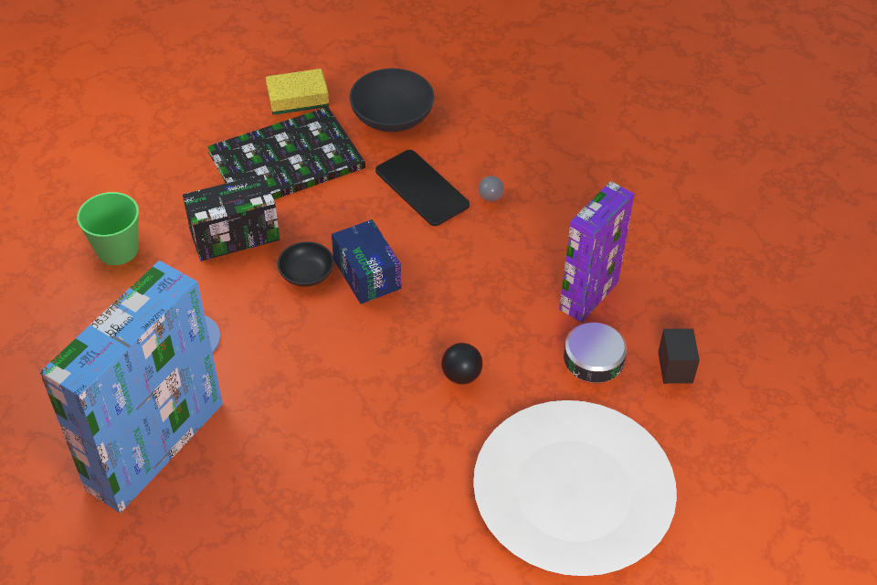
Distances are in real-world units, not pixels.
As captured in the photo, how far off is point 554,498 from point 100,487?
0.574 metres

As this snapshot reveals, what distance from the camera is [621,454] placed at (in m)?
1.686

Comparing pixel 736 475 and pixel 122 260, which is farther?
pixel 122 260

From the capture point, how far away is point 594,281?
1789mm

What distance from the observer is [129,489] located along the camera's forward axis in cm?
162.2

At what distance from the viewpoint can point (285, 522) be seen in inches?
63.96

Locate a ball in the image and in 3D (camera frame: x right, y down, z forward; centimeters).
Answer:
[491,188], at (8.0, -15.8, 195.8)

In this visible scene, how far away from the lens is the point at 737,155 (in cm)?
205.9

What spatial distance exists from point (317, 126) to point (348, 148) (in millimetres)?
73

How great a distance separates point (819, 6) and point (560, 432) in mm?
1059

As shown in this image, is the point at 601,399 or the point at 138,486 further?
the point at 601,399

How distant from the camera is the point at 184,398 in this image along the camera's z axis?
5.387 feet

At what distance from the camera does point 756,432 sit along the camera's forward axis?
1.719 m

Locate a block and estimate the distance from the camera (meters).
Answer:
(678, 356), 1.734 meters

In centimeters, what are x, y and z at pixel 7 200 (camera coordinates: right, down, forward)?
(-66.4, -14.1, 197.8)

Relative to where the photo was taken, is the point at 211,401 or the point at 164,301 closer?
the point at 164,301

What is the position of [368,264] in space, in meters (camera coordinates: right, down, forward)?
(-0.099, -0.040, 1.826)

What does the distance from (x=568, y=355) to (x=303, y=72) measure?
70.5 centimetres

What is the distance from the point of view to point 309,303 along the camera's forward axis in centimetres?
185.3
